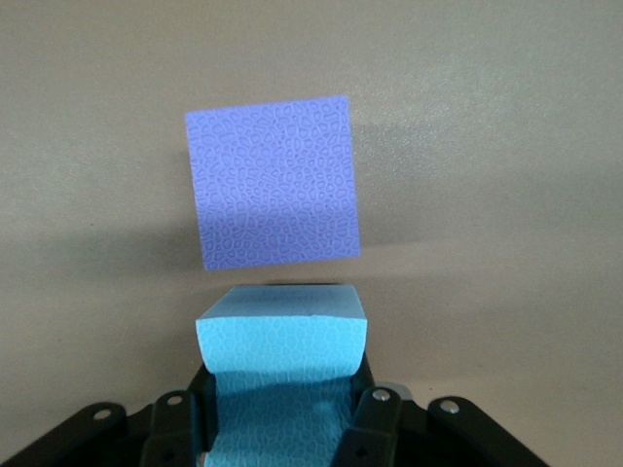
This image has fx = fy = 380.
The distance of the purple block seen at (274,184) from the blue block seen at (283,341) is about 2 inches.
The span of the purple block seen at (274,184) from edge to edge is 2 inches.
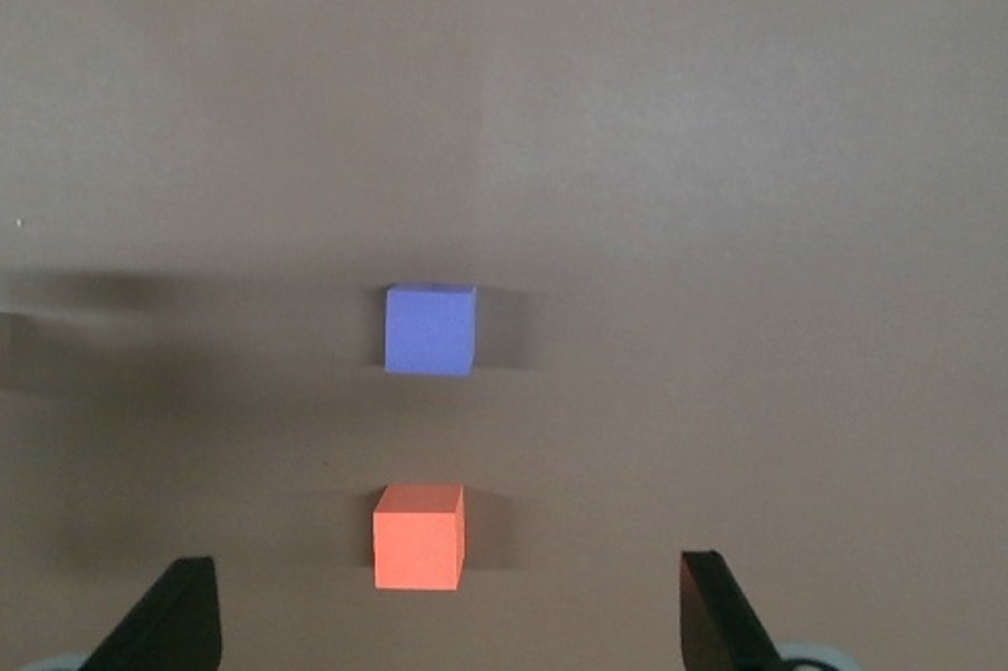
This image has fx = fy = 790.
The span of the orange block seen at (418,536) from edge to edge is 3 inches.
